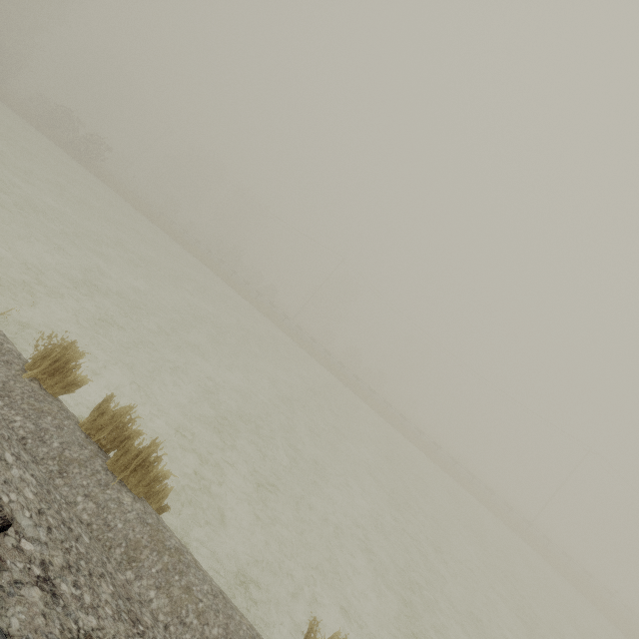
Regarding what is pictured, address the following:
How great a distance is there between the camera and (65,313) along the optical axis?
7.44 metres

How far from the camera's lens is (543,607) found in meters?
14.1

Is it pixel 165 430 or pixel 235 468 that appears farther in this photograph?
pixel 235 468

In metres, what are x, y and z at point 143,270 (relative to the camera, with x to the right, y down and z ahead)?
(-8.61, -2.41, 15.61)

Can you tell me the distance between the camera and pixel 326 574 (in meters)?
6.13

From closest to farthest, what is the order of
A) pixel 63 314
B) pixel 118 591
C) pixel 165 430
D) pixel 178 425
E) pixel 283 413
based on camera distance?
pixel 118 591
pixel 165 430
pixel 178 425
pixel 63 314
pixel 283 413

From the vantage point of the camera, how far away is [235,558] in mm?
4930

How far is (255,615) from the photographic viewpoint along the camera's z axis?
436 centimetres

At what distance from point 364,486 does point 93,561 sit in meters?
10.9

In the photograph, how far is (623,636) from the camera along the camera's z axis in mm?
20531

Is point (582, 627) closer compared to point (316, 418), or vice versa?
point (316, 418)

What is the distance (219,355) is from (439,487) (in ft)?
58.0

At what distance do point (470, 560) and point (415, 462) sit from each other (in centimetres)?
1026

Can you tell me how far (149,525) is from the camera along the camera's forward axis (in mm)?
3027

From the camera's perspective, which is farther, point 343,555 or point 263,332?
point 263,332

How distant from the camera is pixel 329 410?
17.8 m

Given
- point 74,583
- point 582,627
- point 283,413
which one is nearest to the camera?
point 74,583

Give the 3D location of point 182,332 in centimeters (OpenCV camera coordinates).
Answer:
(-514, 50, 1196)

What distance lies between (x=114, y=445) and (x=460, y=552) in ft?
47.5

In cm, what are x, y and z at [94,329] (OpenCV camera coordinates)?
(-543, 25, 771)

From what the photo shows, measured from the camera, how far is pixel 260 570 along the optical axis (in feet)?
16.6

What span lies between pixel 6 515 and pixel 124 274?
42.1 ft
